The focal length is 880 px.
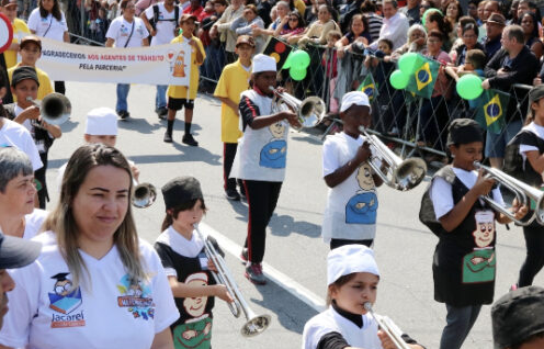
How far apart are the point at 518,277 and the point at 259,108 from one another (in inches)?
110

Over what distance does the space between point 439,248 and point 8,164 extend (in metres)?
2.79

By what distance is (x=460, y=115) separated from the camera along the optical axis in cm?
1172

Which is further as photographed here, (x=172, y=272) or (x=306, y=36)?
(x=306, y=36)

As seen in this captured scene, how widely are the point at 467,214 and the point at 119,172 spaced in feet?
8.88

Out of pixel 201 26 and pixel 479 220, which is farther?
pixel 201 26

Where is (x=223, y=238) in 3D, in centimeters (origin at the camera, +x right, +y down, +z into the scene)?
(-49, 64, 873)

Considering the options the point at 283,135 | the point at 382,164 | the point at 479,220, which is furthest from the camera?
the point at 283,135

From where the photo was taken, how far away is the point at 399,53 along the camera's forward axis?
41.4 ft

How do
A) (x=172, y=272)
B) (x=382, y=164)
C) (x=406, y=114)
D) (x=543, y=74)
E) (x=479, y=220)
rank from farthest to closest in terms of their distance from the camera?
1. (x=406, y=114)
2. (x=543, y=74)
3. (x=382, y=164)
4. (x=479, y=220)
5. (x=172, y=272)

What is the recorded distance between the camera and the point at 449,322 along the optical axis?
553 centimetres

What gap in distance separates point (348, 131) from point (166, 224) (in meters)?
2.17

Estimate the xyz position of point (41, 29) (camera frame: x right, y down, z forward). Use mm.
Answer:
(-3692, -2321, 14078)

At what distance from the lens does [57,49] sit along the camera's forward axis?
13.7m

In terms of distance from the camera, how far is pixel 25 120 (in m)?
7.14

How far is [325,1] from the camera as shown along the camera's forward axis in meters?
15.0

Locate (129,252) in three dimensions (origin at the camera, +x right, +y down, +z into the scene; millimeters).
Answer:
(-545, 301, 3347)

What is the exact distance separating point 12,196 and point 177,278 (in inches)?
37.1

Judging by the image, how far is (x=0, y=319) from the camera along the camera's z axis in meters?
2.25

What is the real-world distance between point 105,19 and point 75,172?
61.3 feet

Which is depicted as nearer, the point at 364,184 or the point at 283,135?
the point at 364,184

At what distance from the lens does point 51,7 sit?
14141 millimetres

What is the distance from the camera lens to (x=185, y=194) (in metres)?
4.65
